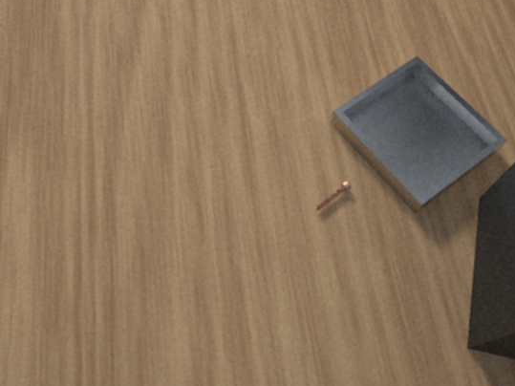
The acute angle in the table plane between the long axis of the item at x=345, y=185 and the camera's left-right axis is 39 deg.
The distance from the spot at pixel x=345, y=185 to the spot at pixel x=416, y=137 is 57 mm.
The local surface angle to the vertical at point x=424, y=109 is 90 deg.
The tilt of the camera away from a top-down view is 25 deg.
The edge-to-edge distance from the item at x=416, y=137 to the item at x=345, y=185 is 20 mm.
